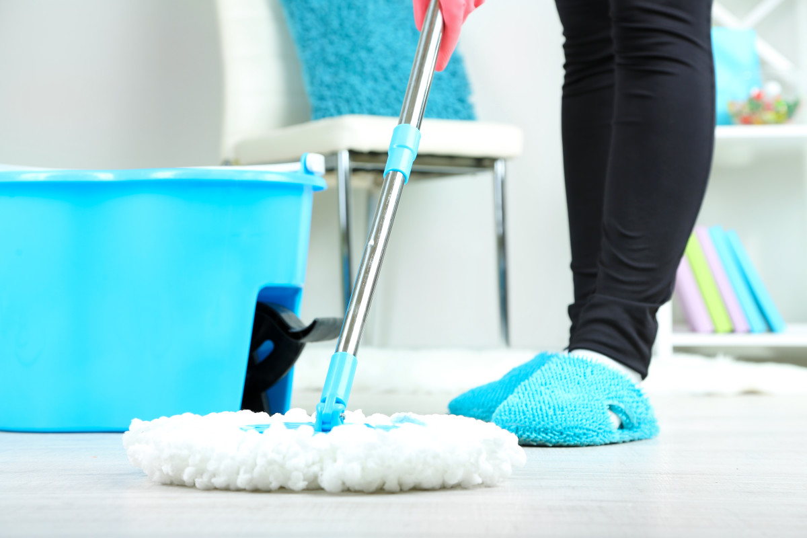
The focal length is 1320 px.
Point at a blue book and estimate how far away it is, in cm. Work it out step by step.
Pixel: (738, 280)
Opposite edges: (713, 226), (761, 331)
Span in pixels = sqrt((761 - 713)**2 + (331 - 226)**2) = 115 px
True span ~ 21.0 cm
Distance = focal length * true span / span in pixels = 1320 * 21.0 / 115 = 241.0 cm
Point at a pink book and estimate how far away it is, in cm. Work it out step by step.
Pixel: (722, 282)
Opposite edges: (699, 226), (744, 331)
Span in pixels = sqrt((744 - 699)**2 + (331 - 226)**2) = 114 px
True span ~ 20.8 cm
Distance = focal length * true span / span in pixels = 1320 * 20.8 / 114 = 240.8 cm
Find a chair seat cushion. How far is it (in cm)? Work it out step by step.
Pixel: (380, 138)
Opposite edges: (237, 144), (523, 136)
Span in pixels = sqrt((523 - 237)**2 + (144 - 136)**2) = 286 px
True span ~ 49.0 cm
Distance = focal length * true span / span in pixels = 1320 * 49.0 / 286 = 226.2 cm
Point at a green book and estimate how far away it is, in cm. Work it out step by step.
Pixel: (707, 286)
Opposite edges: (689, 237), (725, 331)
Span in pixels = sqrt((725 - 689)**2 + (331 - 237)**2) = 101 px
True span ~ 18.5 cm
Distance = focal length * true span / span in pixels = 1320 * 18.5 / 101 = 241.8 cm
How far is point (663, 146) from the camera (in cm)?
155.1
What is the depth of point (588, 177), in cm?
169.3
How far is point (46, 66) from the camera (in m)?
2.677
